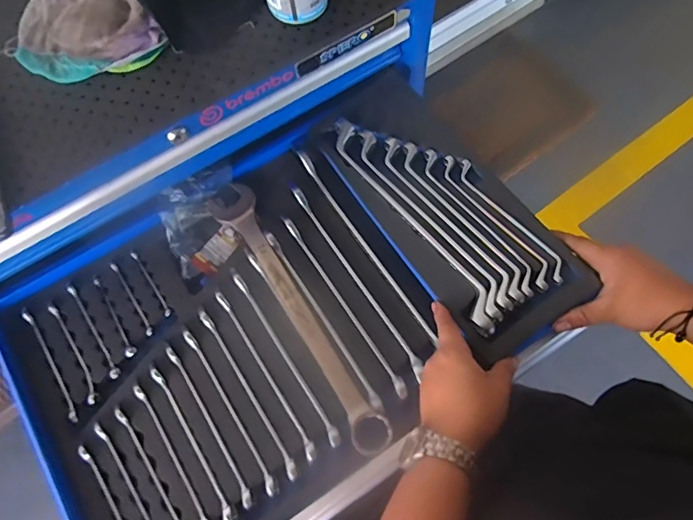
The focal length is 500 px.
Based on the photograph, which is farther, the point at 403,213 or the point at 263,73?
the point at 403,213

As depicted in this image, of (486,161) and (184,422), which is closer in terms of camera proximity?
(184,422)

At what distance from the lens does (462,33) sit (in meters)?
1.723

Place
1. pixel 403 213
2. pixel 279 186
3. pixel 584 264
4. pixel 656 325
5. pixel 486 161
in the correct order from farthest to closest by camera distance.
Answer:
1. pixel 486 161
2. pixel 279 186
3. pixel 403 213
4. pixel 584 264
5. pixel 656 325

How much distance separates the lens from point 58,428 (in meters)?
0.552

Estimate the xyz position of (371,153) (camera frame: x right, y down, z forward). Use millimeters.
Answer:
(32, -131, 616)

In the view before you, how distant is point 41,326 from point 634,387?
68.5 cm

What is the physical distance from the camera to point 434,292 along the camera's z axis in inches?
21.72

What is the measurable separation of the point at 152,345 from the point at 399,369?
0.936 feet

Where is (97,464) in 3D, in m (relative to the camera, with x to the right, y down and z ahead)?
(-0.261, 0.215, 0.537)

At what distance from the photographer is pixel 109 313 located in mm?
600

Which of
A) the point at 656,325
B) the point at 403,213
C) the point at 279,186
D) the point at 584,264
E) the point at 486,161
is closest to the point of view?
the point at 656,325

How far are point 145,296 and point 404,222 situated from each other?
0.320 m

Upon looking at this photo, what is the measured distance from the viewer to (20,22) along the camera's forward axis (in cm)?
54.0

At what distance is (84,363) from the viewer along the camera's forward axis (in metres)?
0.579

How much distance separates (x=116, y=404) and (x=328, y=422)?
231 millimetres

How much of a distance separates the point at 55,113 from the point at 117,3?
0.133m

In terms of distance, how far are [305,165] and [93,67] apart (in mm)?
246

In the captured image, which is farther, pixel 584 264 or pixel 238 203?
pixel 238 203

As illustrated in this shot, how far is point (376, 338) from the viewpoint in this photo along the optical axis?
56.7cm

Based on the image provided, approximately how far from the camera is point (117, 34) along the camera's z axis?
1.670 feet

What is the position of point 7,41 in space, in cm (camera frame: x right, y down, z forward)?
(-35.0, -22.5, 53.2)

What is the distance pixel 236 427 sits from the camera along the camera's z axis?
54.7 cm
